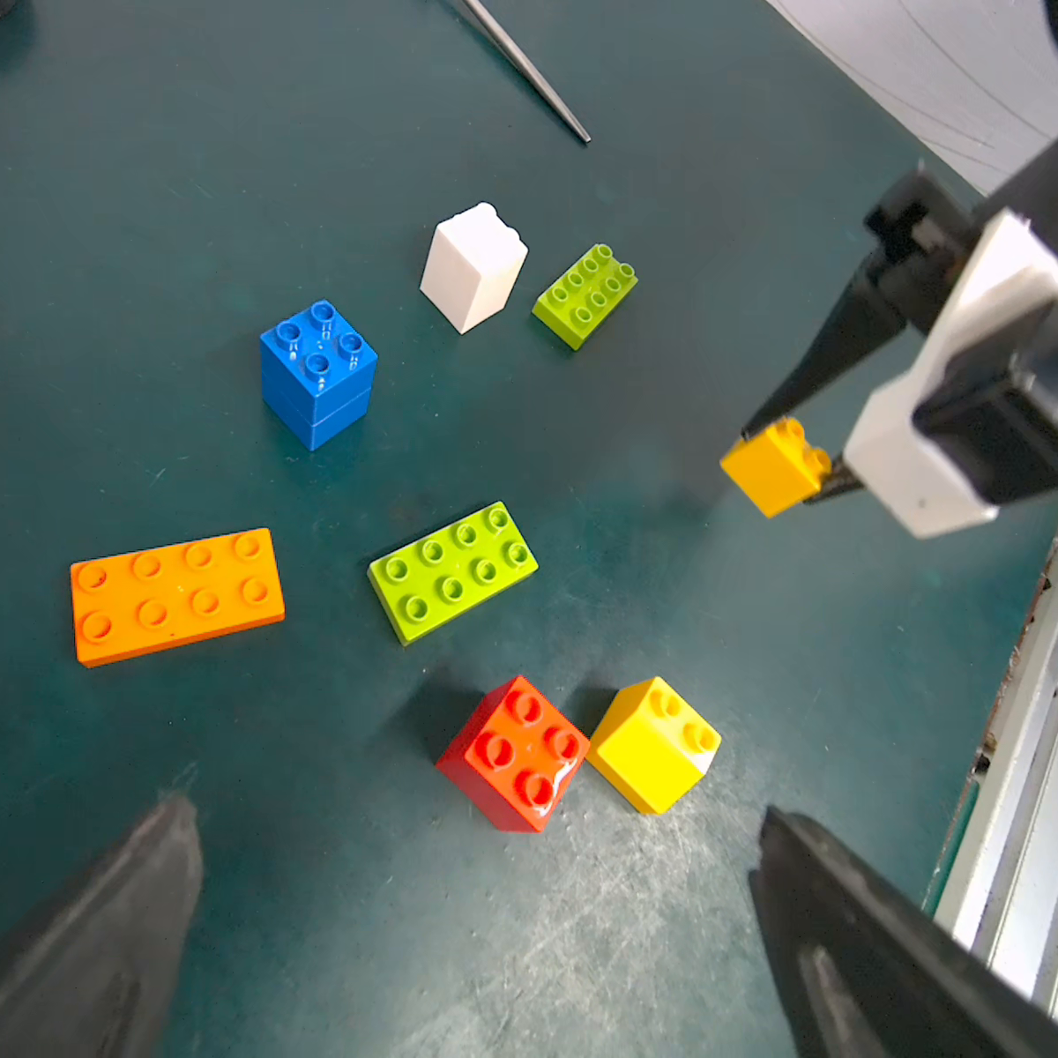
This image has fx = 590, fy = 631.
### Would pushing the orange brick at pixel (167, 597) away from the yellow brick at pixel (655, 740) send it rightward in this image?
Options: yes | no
no

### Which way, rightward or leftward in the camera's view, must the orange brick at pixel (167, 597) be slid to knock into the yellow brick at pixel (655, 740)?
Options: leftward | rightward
rightward

